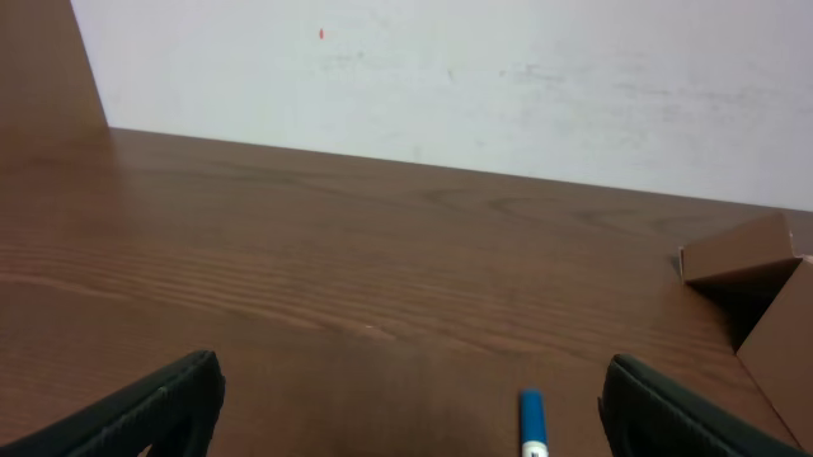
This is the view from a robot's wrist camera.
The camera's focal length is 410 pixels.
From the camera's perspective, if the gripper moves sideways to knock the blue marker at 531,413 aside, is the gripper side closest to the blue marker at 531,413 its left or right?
right
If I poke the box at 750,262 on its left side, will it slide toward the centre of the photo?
no
